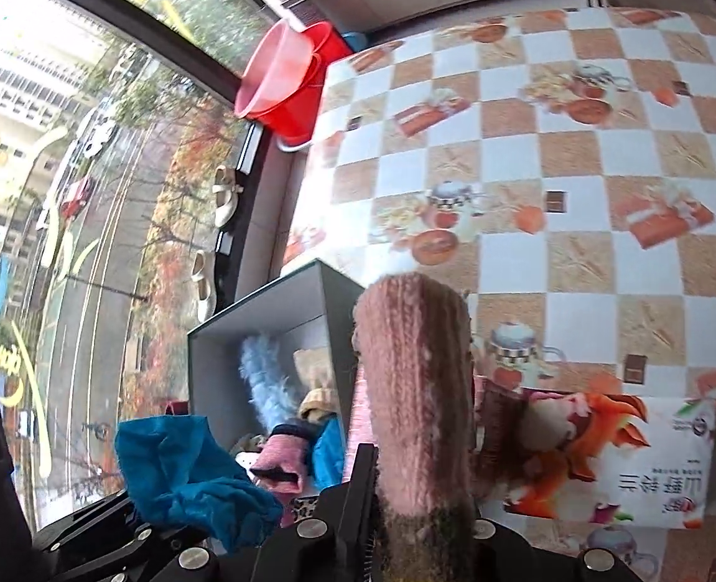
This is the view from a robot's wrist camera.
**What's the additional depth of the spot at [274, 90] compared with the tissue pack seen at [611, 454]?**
89.0 cm

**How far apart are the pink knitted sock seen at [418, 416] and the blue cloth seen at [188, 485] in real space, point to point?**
12.0 cm

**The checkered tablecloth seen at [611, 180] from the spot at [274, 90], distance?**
106.7 cm

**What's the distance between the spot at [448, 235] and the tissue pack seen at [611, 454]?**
26.0 cm

